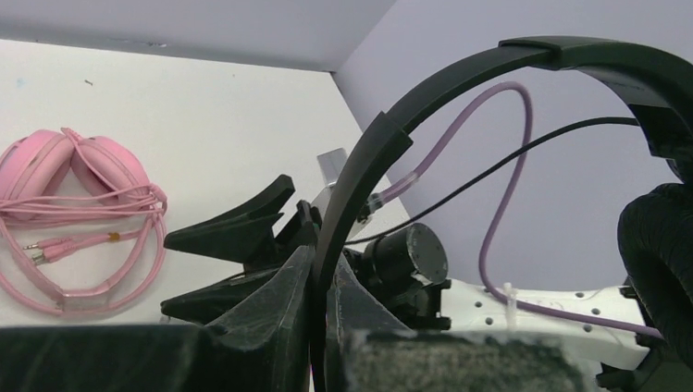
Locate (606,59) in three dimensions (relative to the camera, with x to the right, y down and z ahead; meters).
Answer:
(0.061, -0.032, 0.096)

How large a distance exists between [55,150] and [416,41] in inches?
29.29

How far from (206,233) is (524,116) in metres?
0.665

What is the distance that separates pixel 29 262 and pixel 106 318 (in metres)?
0.105

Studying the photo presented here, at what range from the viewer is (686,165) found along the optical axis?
0.120 meters

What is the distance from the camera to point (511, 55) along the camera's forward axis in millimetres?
93

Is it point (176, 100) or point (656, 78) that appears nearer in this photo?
point (656, 78)

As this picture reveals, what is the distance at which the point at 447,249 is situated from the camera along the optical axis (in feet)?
3.028

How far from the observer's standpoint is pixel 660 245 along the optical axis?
129 mm

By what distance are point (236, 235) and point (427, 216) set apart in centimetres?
66.2

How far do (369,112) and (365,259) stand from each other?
28.39 inches

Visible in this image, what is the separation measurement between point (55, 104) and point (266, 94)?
0.385 m

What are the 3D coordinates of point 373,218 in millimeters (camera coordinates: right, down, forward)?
(56, 48, 852)

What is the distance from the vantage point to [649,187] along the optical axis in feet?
2.181

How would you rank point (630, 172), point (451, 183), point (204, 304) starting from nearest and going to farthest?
point (204, 304), point (630, 172), point (451, 183)

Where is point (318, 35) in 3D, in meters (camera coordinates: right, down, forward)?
(-0.063, -0.362, 0.914)

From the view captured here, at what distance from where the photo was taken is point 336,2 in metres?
0.846

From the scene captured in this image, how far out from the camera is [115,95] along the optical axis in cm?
62.1

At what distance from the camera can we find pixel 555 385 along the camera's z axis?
32mm

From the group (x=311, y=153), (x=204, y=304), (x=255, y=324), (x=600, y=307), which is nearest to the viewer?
(x=255, y=324)

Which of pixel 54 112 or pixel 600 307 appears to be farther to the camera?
pixel 54 112

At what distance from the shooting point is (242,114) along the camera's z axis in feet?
2.530
